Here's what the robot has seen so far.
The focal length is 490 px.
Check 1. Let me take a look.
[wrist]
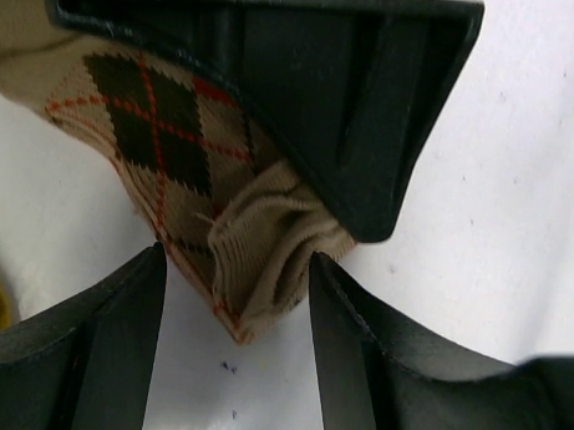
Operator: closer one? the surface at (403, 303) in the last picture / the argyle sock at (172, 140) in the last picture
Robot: The argyle sock at (172, 140) in the last picture.
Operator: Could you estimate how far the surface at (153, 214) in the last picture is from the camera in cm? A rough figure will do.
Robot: 16 cm.
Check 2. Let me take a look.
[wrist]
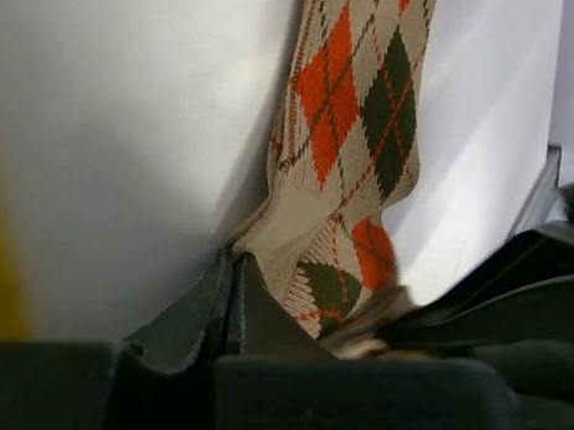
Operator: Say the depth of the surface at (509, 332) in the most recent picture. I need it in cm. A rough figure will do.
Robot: 16 cm.
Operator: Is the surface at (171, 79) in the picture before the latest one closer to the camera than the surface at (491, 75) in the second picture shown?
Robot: Yes.
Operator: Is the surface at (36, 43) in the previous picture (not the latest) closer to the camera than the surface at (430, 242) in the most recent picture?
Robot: Yes.
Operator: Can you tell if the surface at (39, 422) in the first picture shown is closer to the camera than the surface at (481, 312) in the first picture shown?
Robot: Yes.
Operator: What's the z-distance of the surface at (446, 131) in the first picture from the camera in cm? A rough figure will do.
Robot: 22 cm.
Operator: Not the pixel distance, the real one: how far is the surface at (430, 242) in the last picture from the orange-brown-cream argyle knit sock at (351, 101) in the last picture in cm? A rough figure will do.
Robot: 14 cm.
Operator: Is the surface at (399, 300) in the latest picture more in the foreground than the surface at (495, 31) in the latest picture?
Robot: Yes.
